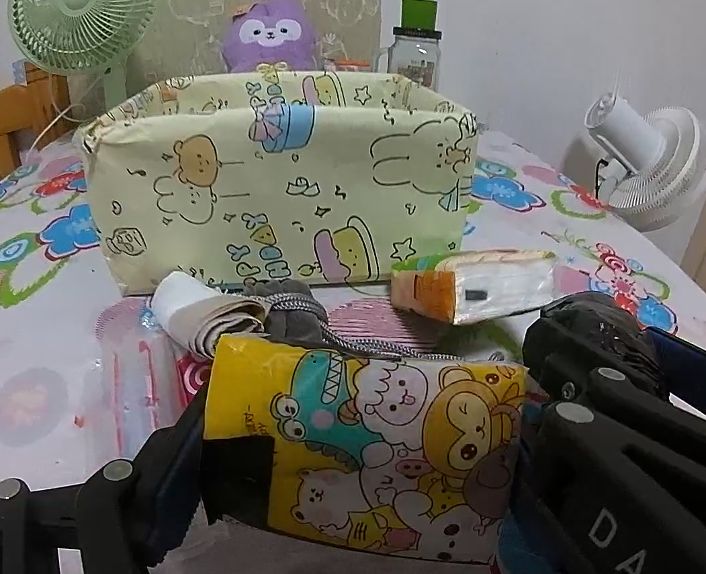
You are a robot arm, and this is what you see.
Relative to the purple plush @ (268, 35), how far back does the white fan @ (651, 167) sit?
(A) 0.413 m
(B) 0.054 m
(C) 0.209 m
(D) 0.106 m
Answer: D
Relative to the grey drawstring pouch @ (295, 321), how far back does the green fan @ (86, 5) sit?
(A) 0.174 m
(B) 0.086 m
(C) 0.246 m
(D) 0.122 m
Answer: A
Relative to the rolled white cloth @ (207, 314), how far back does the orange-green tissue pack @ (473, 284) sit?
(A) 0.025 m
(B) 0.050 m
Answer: A
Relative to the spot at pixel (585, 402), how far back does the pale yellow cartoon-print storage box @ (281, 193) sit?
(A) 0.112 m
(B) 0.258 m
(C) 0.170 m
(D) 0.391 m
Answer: A
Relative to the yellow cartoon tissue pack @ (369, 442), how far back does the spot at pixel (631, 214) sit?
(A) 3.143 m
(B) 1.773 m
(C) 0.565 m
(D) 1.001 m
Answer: C
